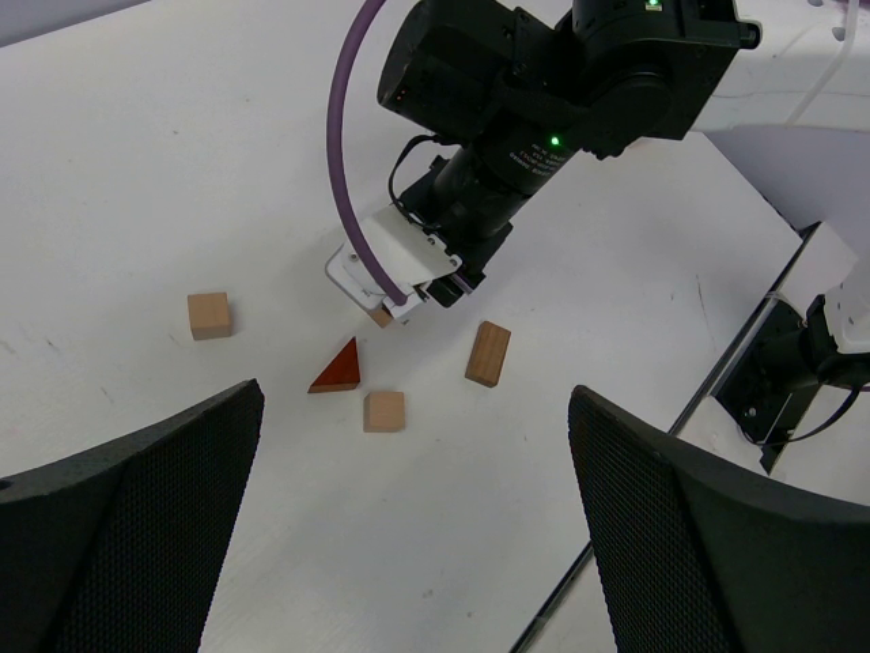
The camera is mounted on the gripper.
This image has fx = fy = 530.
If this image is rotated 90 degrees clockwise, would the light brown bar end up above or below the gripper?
below
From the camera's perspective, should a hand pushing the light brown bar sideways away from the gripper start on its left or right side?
left
